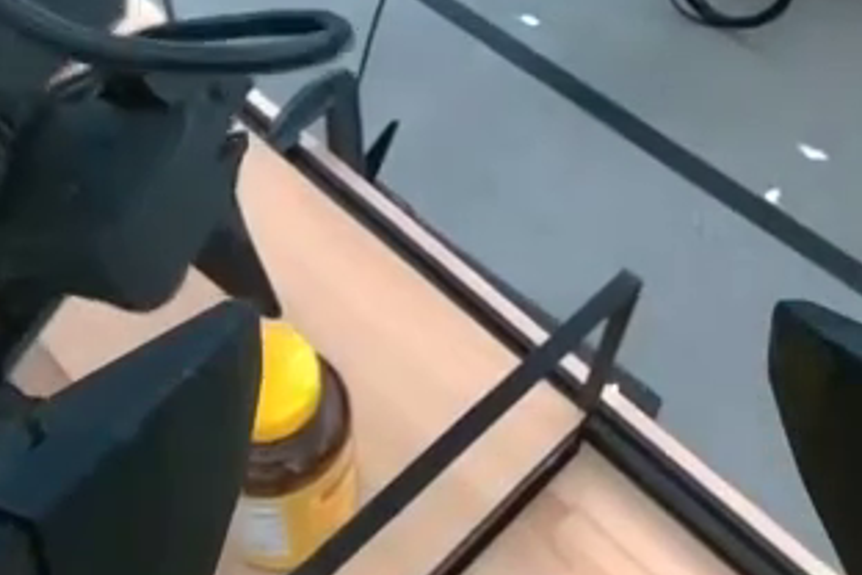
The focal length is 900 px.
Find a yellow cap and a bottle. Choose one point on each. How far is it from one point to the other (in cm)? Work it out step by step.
Yellow cap: at (291, 385), depth ≈ 36.6 cm
Bottle: at (297, 504), depth ≈ 38.7 cm
Gap across the image ≈ 5.6 cm
Depth gap = 38.7 - 36.6 = 2.1 cm
Distance = √(gap across the image² + depth gap²) = √(5.6² + 2.1²) = 6.0 cm
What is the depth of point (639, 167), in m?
1.90
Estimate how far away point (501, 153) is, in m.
1.92
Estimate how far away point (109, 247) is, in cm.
23.6
